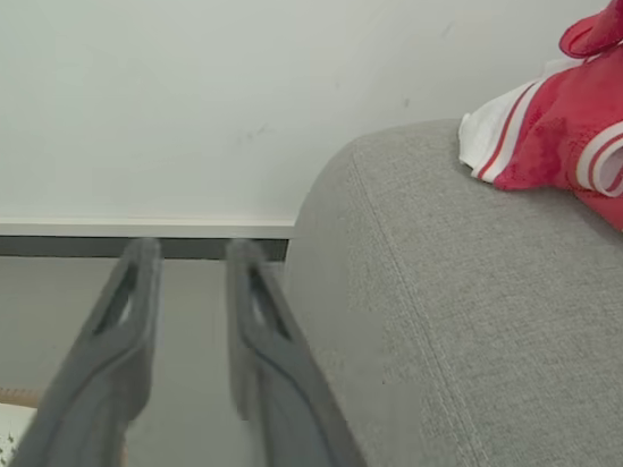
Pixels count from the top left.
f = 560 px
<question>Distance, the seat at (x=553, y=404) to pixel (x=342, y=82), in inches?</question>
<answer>~20.6 inches</answer>
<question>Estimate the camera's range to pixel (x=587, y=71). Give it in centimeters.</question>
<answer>The camera is 35.6 centimeters from pixel (x=587, y=71).</answer>
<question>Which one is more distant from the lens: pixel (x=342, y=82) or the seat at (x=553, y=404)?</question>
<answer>My answer is pixel (x=342, y=82).</answer>
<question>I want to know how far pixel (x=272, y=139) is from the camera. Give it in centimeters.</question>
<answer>Roughly 74.1 centimeters from the viewpoint.</answer>
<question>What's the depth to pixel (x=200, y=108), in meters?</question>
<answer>That's 0.700 meters.</answer>
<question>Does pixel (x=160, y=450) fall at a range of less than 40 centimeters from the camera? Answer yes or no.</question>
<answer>no</answer>
